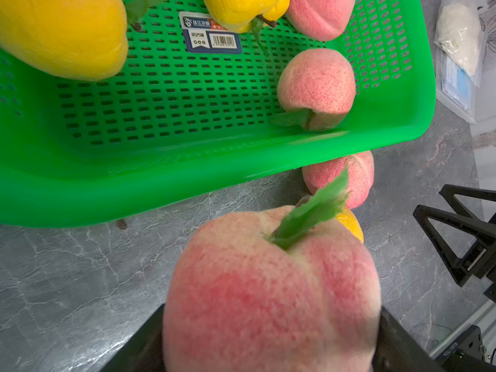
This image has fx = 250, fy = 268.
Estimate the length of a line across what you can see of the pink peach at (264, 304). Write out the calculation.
Actual size: about 6.7 cm
Opposite edges: (165, 304), (381, 304)
Size in the image = 381 - 165 = 216 px
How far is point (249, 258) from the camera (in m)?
0.075
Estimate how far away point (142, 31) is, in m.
0.204
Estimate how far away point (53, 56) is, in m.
0.134
